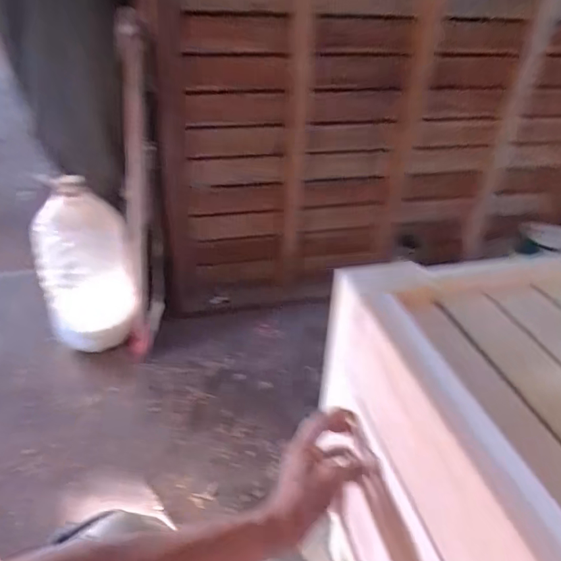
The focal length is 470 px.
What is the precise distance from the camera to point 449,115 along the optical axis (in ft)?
4.000

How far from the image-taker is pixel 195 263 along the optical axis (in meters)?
1.398

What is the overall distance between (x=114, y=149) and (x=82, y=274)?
44.0cm

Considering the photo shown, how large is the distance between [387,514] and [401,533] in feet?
0.071

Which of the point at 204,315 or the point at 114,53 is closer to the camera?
the point at 114,53

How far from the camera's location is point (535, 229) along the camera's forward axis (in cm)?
141.1

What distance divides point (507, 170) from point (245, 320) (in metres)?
0.886

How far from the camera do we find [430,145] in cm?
128.5

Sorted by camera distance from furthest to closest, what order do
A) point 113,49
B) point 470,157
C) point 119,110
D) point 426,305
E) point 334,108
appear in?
point 470,157, point 119,110, point 113,49, point 426,305, point 334,108

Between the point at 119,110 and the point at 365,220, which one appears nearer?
the point at 119,110

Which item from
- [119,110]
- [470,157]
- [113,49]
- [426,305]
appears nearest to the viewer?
[426,305]

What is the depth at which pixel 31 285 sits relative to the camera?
50.39 inches

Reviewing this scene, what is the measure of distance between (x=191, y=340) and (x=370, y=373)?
809 millimetres

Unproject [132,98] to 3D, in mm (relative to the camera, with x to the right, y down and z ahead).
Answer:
(-357, -440, 1135)

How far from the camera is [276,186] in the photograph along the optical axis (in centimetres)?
128.7

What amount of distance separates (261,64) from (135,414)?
80.3 cm

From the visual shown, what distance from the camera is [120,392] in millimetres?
1072

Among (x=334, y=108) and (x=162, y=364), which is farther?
(x=162, y=364)

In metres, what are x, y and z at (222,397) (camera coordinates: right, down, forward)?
(-0.134, 0.270, 1.084)

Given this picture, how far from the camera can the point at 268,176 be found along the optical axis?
1217 mm

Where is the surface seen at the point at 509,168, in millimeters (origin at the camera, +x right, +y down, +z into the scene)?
(676, -331, 1385)

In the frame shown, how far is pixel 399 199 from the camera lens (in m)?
1.420

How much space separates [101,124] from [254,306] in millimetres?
660
